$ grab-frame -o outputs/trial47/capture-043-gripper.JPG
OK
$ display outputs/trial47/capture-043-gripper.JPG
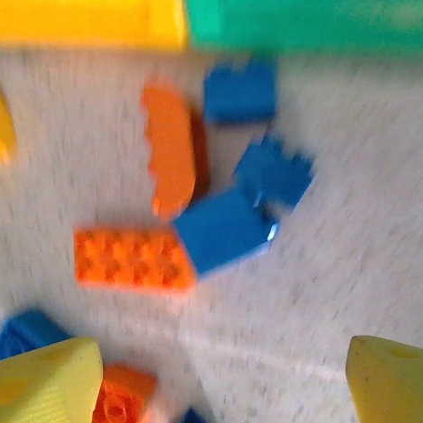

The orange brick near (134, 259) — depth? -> 18.5 cm.
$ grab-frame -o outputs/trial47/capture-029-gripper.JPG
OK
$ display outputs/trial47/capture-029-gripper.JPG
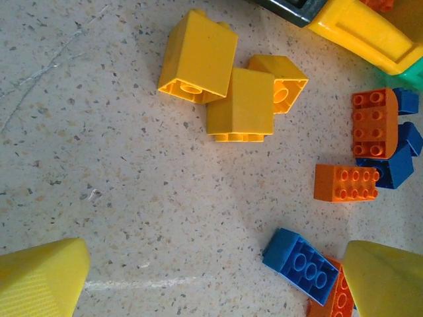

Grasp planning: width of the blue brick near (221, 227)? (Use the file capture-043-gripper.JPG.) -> 4.1 cm.
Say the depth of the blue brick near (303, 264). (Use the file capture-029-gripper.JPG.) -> 19.5 cm.
